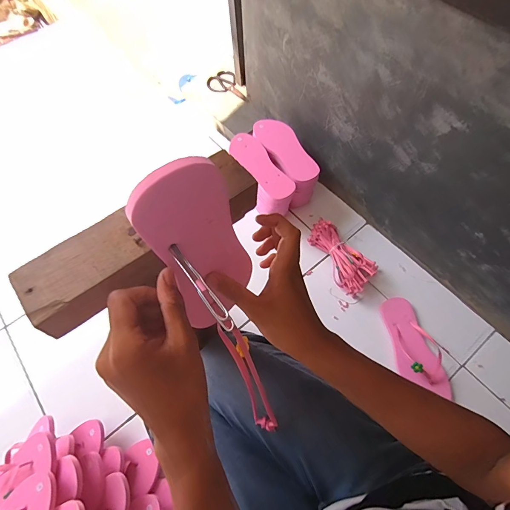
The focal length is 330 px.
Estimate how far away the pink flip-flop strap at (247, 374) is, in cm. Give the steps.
Edges: (231, 330), (272, 431)
Actual size ≈ 13.6 cm
Size in the image = √((272 − 231)² + (431 − 330)²) = 109 px
Distance from the camera = focal length × actual size / size in the image = 330 × 13.6 / 109 = 41.2 cm
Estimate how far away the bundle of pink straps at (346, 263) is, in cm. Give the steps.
Edges: (311, 229), (367, 282)
Actual size ≈ 20.8 cm
Size in the image = √((367 − 311)² + (282 − 229)²) = 77 px
Distance from the camera = focal length × actual size / size in the image = 330 × 20.8 / 77 = 89.1 cm
